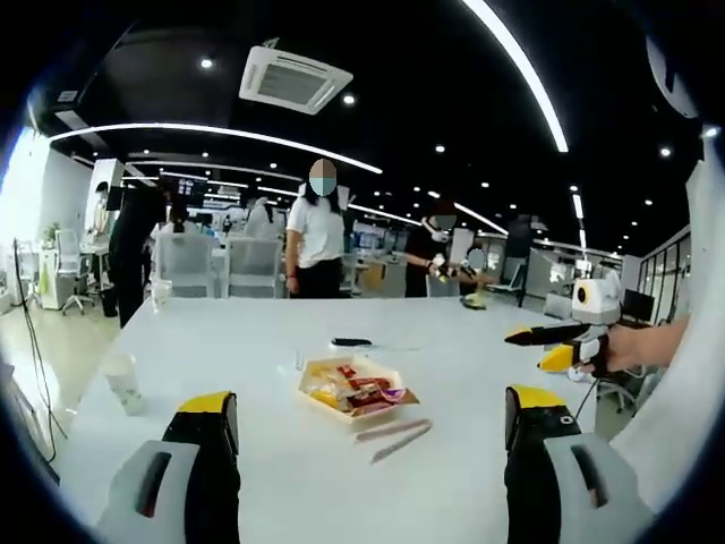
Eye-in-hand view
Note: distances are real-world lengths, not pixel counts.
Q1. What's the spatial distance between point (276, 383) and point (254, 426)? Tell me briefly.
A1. That's roughly 136mm.

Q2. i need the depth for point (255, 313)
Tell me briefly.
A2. Its depth is about 809mm.

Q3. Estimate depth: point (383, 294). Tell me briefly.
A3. 4866mm from the camera.

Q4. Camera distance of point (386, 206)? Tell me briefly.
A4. 5385mm or so.

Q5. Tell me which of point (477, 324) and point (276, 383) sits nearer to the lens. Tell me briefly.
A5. Point (276, 383) is nearer.

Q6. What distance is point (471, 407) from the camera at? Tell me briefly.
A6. The camera is 421mm from point (471, 407).

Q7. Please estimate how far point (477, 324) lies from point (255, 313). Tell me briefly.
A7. Roughly 988mm in a straight line.

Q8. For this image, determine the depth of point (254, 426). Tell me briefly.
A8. Approximately 294mm.

